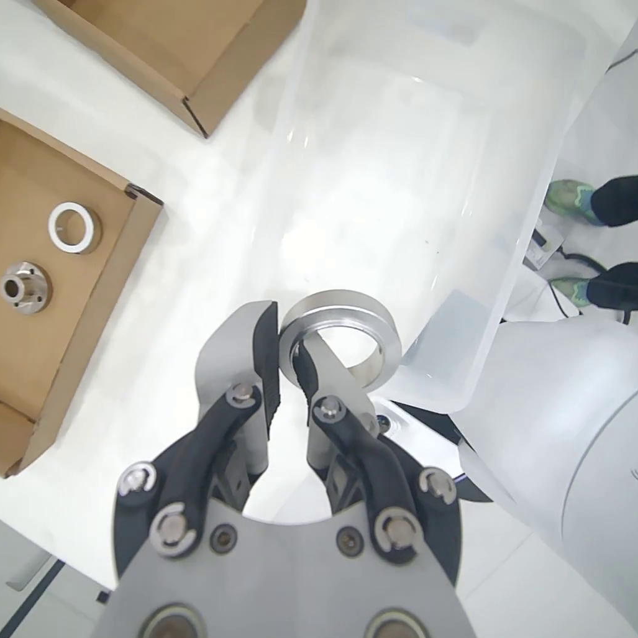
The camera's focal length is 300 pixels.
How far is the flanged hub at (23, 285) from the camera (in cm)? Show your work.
True size ≈ 4.8 cm
Endpoints: (5, 273), (47, 301)
Size in pixels = √((47 - 5)² + (301 - 273)²) = 50 px
Depth = focal length · true size / size in pixels = 300 · 4.8 / 50 = 28.8 cm
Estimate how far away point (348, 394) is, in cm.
9.7
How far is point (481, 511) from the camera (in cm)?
119.2
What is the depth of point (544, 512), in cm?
23.5
